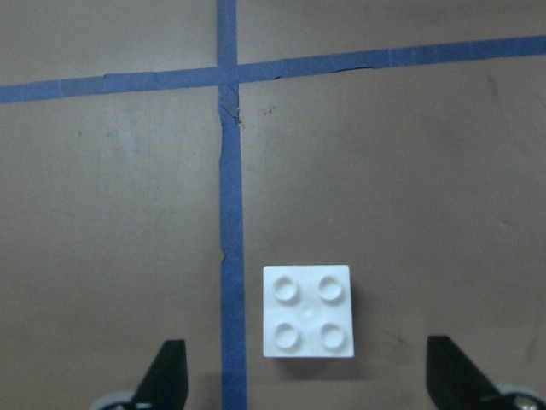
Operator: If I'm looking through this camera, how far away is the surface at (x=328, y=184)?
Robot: 173 mm
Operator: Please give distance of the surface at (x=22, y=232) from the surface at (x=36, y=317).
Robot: 39 mm
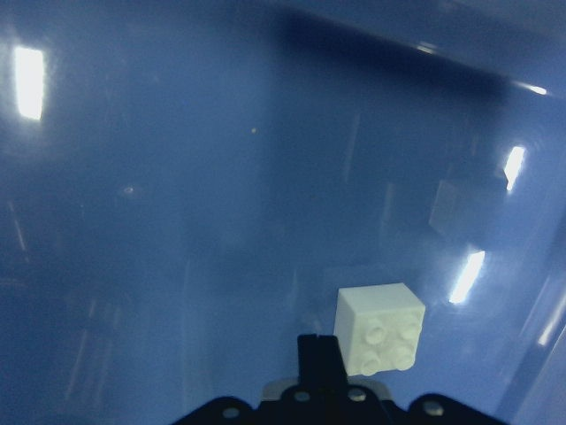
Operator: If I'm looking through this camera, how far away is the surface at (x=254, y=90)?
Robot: 141 mm
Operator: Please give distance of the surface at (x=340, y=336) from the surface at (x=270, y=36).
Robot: 125 mm
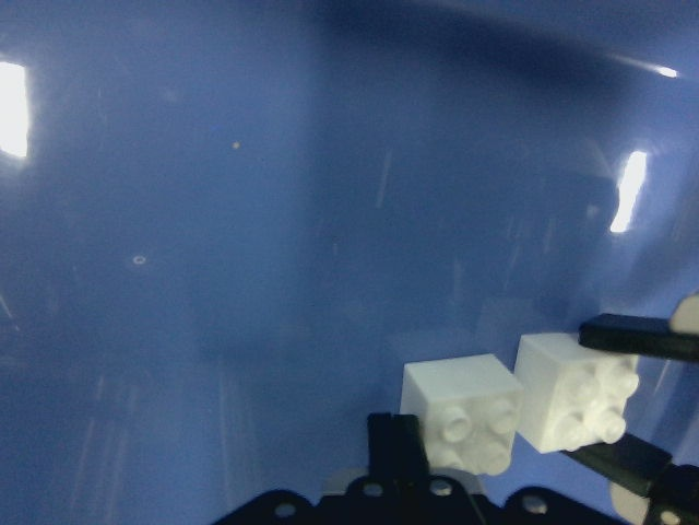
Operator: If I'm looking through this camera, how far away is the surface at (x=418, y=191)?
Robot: 142 mm
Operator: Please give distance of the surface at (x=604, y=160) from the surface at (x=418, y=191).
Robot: 61 mm
